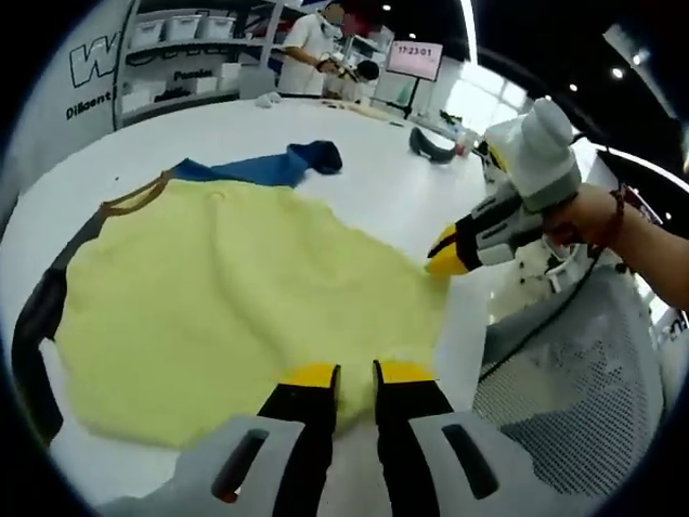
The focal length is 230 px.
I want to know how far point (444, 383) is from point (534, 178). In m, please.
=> The distance is about 0.176 m.
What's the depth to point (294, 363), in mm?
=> Somewhere near 147 mm.
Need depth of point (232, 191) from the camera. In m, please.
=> It's 0.266 m away.
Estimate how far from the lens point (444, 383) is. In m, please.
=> It's 0.160 m away.
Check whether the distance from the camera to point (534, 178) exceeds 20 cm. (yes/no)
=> No
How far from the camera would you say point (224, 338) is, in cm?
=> 14.4 cm, roughly.
